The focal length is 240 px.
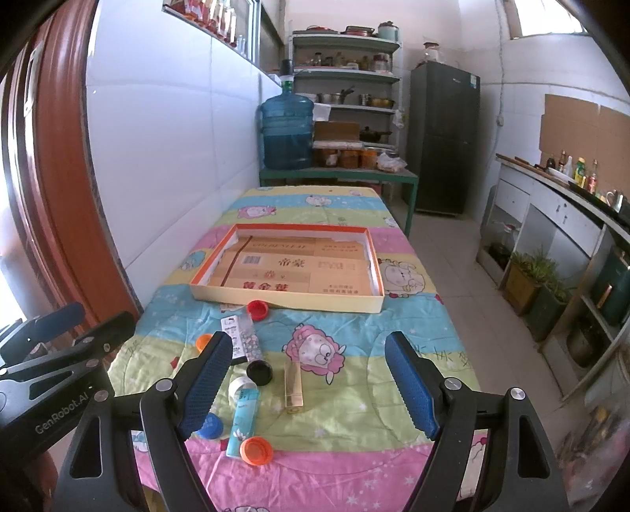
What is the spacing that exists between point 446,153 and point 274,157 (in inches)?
62.69

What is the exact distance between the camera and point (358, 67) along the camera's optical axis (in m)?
1.701

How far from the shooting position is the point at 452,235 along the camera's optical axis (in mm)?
1758

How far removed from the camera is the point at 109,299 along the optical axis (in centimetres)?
27.2

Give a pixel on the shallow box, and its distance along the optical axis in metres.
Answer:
(289,305), 0.352 metres

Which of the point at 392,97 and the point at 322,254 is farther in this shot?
the point at 392,97

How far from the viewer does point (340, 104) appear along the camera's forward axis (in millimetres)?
1779

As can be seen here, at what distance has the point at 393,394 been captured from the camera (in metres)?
0.238

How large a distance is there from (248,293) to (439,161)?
2151mm

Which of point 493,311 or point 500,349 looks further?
point 493,311

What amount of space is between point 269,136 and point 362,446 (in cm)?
124.4

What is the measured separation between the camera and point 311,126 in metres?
1.073

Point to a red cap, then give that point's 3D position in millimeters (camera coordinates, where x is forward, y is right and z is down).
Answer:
[258, 310], at (347, -76, 60)

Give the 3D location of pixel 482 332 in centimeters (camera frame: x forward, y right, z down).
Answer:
(92.4, 82.1, 30.4)

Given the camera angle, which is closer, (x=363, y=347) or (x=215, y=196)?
(x=363, y=347)

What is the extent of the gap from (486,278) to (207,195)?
1590 millimetres

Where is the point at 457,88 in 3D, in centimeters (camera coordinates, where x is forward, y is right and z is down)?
(134.8, 125.3, -155.0)

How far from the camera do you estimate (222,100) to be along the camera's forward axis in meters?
0.592

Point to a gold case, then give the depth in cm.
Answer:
(293,384), 23.9 cm

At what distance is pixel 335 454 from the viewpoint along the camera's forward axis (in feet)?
0.607
